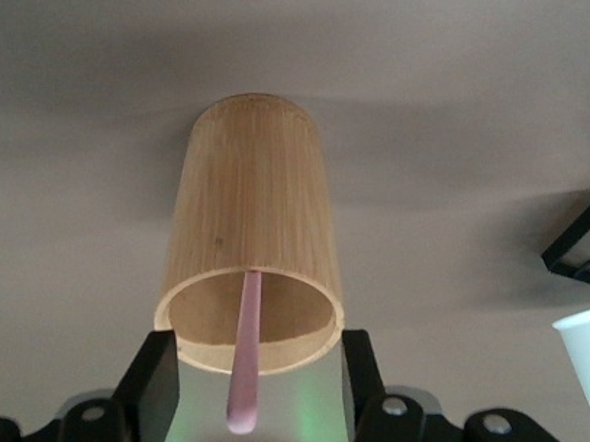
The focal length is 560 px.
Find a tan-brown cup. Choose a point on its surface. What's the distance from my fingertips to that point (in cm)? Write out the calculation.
Where the fingertips would meet: at (259, 354), depth ≈ 16.4 cm
Tan-brown cup: at (252, 212), depth ≈ 24.2 cm
Ahead = object depth - fingertip depth = 24.2 - 16.4 = 7.8 cm
Right of the fingertips ≈ -0.8 cm
Down from the fingertips ≈ -3.3 cm
Total distance = √(ahead² + right² + down²) = √(7.8² + (-0.8)² + (-3.3)²) = 8.5 cm
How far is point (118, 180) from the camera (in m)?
0.356
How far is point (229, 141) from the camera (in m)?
0.287
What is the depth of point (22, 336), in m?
0.454
